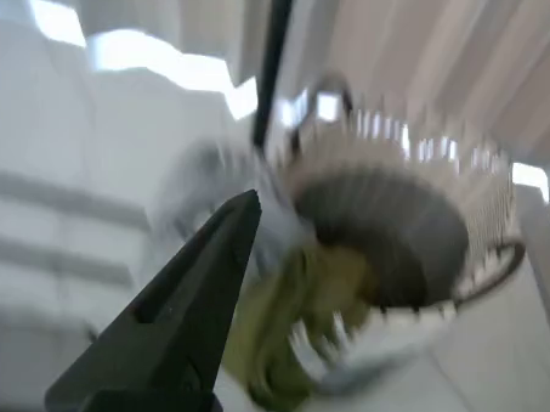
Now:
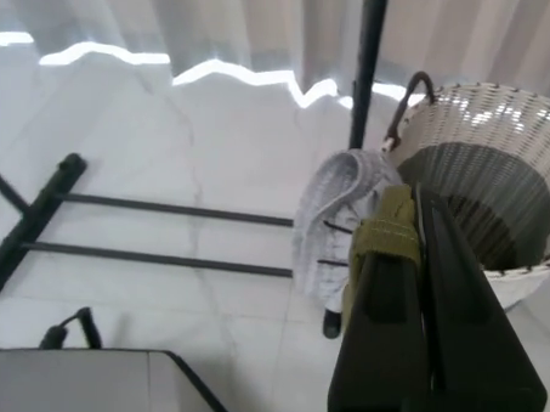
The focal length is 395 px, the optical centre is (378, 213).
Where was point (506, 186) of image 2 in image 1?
[427, 222]
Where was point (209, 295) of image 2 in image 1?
[64, 303]
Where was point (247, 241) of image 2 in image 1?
[130, 244]
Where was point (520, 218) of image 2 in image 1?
[437, 257]
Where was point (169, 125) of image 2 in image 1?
[69, 102]
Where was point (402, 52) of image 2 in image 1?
[346, 71]
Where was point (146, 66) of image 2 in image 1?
[58, 33]
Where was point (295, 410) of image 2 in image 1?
out of view
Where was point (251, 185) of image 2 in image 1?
[153, 182]
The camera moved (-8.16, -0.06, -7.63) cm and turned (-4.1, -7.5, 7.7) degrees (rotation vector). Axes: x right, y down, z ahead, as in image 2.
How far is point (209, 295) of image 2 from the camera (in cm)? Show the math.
In image 1: (64, 303)
Lens distortion: too large to triangulate
Depth by eye ≈ 87.7 cm
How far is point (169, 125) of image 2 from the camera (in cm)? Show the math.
In image 1: (69, 102)
Lens distortion: too large to triangulate
Depth by eye ≈ 116.1 cm
